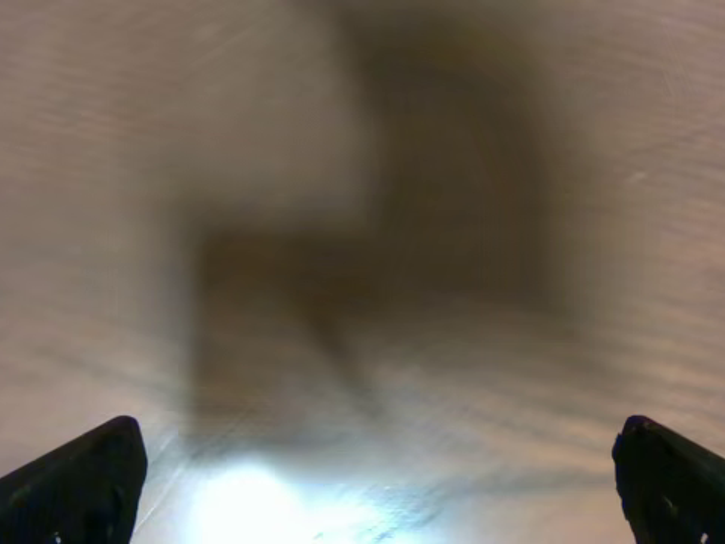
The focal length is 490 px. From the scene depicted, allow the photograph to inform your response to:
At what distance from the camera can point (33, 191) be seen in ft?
0.505

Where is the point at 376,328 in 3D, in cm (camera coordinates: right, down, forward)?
(0.5, 1.8, 15.6)

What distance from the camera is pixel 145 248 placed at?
15.4cm

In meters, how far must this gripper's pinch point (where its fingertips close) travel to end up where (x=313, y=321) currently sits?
0.065

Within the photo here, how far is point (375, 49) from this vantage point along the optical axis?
161 millimetres

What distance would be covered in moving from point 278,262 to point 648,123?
0.133 metres

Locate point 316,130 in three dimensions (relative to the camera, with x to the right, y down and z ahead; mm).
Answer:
(-15, -46, 159)

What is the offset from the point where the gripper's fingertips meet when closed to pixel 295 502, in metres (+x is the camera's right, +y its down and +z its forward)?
(-0.022, 0.037, 0.056)

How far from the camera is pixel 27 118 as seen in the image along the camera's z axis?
6.12 inches

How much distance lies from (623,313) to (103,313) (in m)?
0.166

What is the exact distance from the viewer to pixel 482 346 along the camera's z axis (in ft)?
0.514

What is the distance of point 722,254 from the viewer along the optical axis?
0.162 meters

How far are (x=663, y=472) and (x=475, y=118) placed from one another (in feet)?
0.390

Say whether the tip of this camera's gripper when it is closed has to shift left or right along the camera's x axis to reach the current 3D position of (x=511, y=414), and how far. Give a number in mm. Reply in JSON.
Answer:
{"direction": "right", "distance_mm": 46}

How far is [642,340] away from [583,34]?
106 millimetres

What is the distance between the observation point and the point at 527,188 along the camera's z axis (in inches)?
6.33

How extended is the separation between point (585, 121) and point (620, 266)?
0.165ft

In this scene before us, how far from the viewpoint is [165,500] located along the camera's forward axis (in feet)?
0.494

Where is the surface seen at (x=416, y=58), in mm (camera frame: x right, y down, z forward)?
(18, -71, 162)

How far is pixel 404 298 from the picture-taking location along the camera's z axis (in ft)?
0.514

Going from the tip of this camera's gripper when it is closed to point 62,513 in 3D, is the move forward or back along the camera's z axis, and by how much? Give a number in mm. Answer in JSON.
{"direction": "back", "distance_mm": 18}

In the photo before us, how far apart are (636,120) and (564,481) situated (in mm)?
123
